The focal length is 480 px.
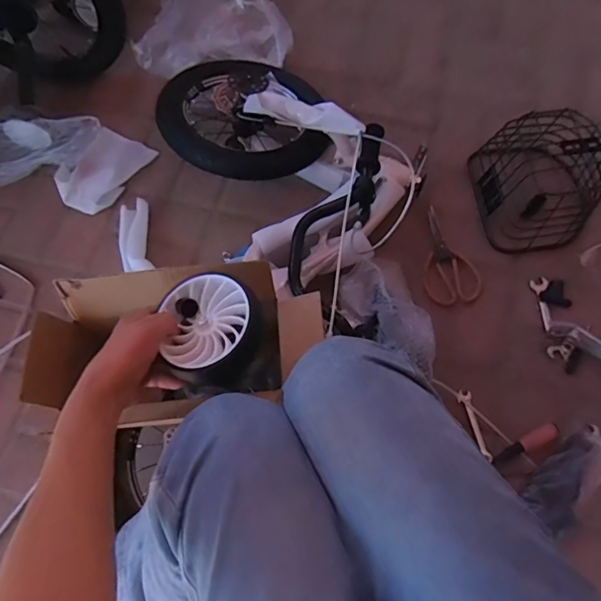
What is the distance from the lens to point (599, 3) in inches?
45.46

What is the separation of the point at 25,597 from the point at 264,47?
3.518 ft

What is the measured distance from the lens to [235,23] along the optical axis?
1.059 meters

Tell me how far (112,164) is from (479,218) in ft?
2.440

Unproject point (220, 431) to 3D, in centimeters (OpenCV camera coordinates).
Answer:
(-6.4, 10.4, 38.2)

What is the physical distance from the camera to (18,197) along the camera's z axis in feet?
3.220

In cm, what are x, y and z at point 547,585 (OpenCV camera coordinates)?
(17.5, 20.2, 34.1)

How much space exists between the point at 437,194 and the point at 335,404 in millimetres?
698

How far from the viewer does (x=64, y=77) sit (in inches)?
39.23

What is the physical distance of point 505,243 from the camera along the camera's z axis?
0.918 m

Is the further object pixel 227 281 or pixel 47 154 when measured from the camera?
pixel 47 154

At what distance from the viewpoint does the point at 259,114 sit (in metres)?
0.866

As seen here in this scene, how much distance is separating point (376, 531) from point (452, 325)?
1.906ft

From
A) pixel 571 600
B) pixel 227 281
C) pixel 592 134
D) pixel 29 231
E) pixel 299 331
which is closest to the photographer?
pixel 571 600

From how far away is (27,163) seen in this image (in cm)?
98.6

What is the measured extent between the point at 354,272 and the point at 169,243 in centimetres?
36.1

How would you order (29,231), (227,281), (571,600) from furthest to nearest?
(29,231) > (227,281) > (571,600)

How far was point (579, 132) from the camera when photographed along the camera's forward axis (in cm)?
88.0

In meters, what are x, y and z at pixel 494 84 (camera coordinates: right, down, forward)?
(0.418, -0.467, 1.040)

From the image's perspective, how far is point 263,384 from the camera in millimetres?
637

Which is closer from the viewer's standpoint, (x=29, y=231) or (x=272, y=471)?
(x=272, y=471)

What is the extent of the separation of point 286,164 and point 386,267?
30.0 cm

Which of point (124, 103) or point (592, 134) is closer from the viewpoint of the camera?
point (592, 134)
